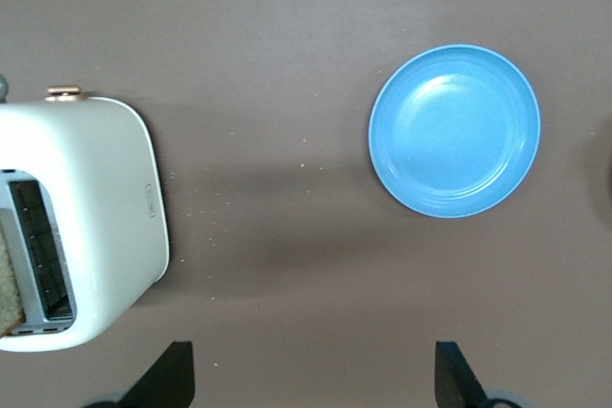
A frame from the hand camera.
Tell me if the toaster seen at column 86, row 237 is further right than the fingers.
No
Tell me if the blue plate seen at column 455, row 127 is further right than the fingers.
Yes
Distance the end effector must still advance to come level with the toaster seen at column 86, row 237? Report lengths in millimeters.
186
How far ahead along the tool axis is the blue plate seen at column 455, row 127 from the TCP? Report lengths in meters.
0.331
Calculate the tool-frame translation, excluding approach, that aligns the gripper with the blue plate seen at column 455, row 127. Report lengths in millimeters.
right by 144, up by 113
